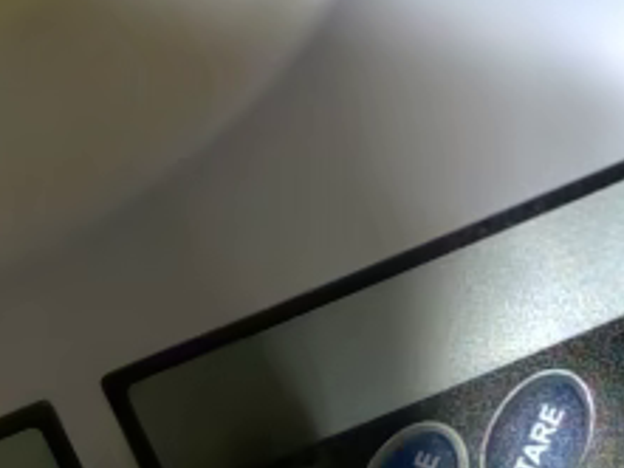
From the viewpoint of this photo, the point at [456, 415] is 0.097 m away.
The distance from the camera to the point at [312, 207] is 0.092 m.
The segment joining the point at [312, 207] and the point at [456, 415] has a length of 0.027 m.
The 3D distance between the point at [371, 325] and the point at [74, 156] comes to 0.034 m.
The distance from the point at [388, 207] to the point at [616, 319] is 0.027 m.
The depth of the point at [388, 207] is 0.093 m.
